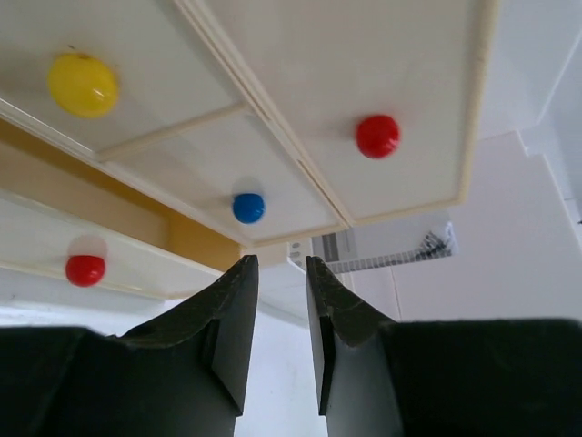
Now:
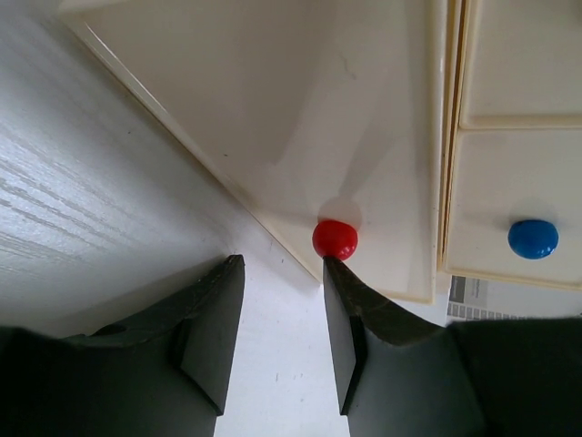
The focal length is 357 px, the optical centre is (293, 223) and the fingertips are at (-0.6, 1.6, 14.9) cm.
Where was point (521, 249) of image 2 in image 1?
[242, 218]
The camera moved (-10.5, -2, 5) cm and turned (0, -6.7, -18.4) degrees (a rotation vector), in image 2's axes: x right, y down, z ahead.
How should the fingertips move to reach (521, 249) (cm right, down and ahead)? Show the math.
Same point in image 1: (242, 218)
Lens distortion: small
Without the rotation = (242, 218) rotated by (0, 6.7, 18.4) degrees = (288, 209)
Disparity in x = 288 - 521 = -233 px
Pixels from centre = 288 - 293 = -5 px
Depth = (focal length × move right - pixels from centre × move ahead) / disparity = (357 × (-10.5) - (-5) × 5) / (-233) = (-3748.5 - (-25)) / (-233) = -3723.5 / (-233) = 16.0 cm
Right of the camera ≈ 10.4 cm
Down from the camera ≈ 1.2 cm
Offset = (right, down, depth) - fingertips = (10.4, 1.2, 16.0) - (-0.6, 1.6, 14.9) = (11.0, -0.4, 1.1) cm
Between the fingers? no
